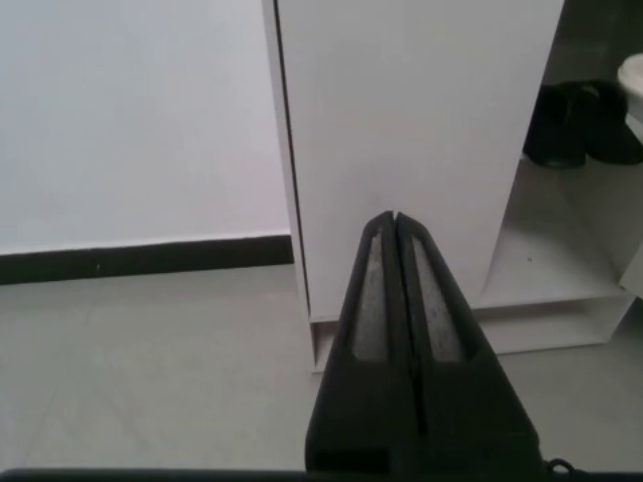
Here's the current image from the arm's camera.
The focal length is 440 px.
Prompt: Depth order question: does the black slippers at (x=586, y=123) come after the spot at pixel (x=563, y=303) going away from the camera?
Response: no

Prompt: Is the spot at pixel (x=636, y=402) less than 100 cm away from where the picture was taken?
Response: yes

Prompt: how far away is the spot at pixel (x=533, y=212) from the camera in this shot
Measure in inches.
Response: ~27.3 in

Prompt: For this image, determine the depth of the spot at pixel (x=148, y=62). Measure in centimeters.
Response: ~58.3 cm

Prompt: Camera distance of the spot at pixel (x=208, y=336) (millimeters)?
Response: ~706 mm

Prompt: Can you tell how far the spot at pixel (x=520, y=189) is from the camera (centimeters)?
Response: ~73.4 cm

